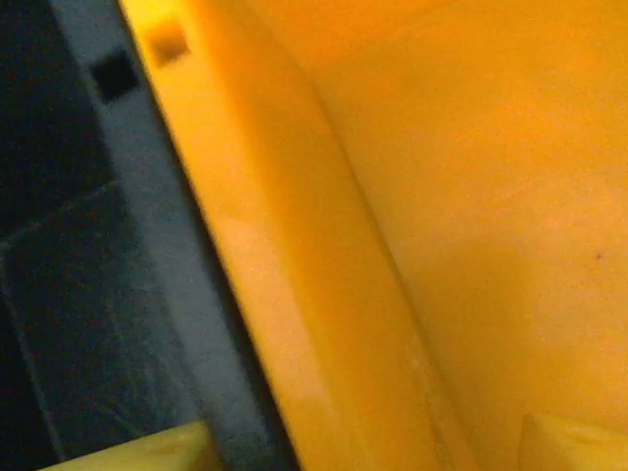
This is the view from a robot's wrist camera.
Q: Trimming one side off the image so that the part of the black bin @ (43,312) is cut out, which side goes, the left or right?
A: left
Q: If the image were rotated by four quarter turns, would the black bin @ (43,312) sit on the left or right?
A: left
